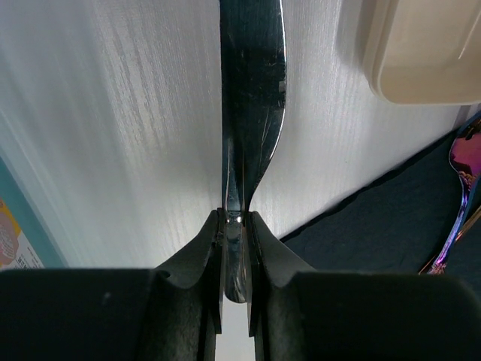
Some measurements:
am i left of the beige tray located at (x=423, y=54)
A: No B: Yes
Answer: B: Yes
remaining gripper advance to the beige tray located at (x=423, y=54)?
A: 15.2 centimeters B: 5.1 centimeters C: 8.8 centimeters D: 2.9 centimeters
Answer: D: 2.9 centimeters
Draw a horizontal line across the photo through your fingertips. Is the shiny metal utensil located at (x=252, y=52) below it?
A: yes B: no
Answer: B: no
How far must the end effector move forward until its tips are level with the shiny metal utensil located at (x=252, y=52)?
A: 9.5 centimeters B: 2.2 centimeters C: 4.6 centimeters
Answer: B: 2.2 centimeters
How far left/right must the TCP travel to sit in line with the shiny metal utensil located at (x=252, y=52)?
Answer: 0.8 centimeters right
